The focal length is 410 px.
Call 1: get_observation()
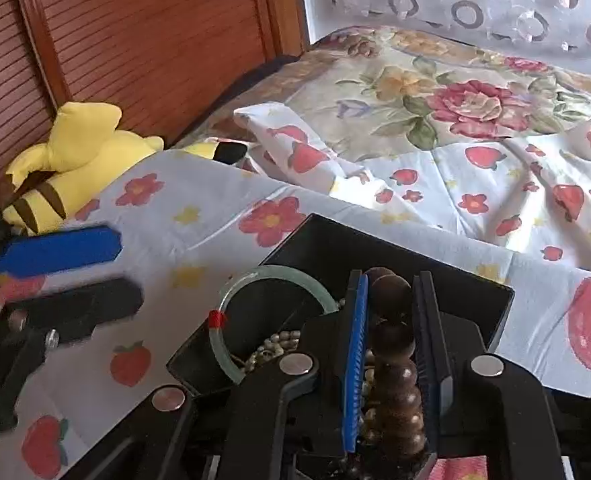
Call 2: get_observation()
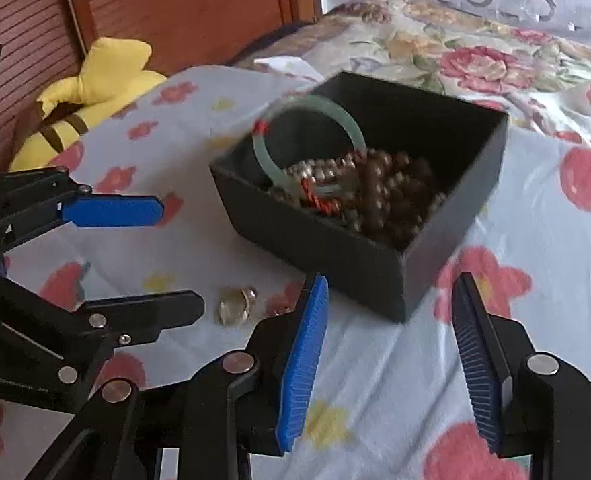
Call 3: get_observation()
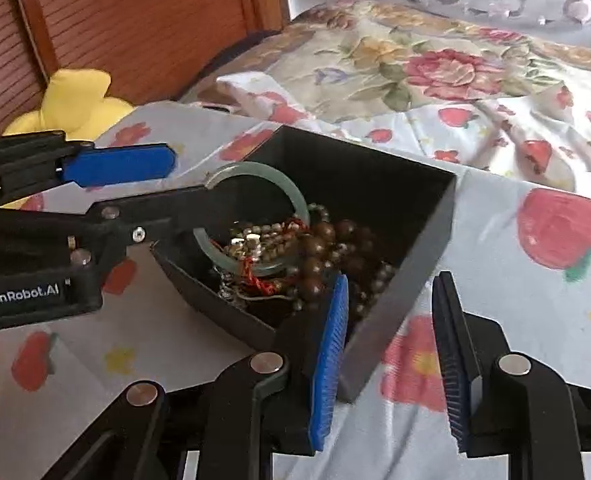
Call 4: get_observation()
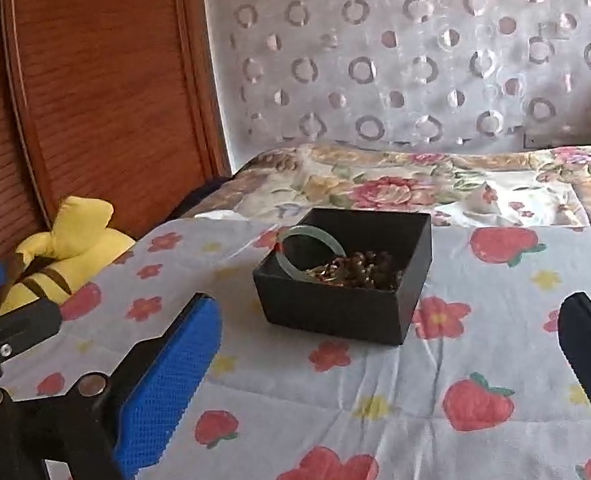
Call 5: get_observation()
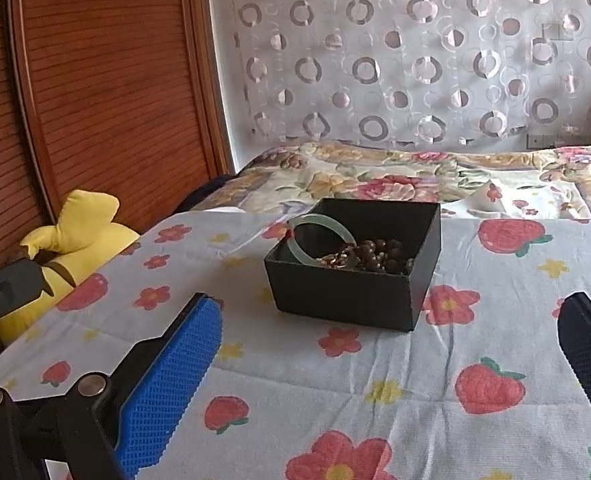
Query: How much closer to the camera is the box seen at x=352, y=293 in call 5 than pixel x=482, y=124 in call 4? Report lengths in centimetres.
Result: 162.6 cm
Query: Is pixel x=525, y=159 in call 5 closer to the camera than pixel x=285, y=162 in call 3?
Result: Nope
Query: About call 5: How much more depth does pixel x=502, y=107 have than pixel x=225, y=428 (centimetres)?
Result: ~159.8 cm
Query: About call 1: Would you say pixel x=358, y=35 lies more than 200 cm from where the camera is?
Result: Nope
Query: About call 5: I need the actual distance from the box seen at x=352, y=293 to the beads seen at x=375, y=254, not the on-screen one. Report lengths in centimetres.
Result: ~6.1 cm
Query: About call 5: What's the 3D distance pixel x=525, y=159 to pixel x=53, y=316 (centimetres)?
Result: ~139.1 cm
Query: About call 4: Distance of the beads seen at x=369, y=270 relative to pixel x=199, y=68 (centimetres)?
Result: ~128.0 cm
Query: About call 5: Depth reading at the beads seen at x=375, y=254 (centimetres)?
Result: ~37.1 cm
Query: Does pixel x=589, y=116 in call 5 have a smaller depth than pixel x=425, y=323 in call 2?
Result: Nope
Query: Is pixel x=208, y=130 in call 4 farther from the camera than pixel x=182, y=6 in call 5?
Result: Yep
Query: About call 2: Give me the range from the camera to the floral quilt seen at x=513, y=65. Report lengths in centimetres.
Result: ~89.7 cm
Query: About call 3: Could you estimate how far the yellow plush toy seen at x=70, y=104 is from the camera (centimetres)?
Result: ~63.0 cm
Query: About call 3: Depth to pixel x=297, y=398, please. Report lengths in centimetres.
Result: ~8.0 cm
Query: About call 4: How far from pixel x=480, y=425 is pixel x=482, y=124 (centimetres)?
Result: ~205.1 cm
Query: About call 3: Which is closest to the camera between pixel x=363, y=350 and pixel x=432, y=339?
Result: Pixel x=363, y=350
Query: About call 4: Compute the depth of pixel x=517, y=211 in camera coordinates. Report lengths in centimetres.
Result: ~97.6 cm
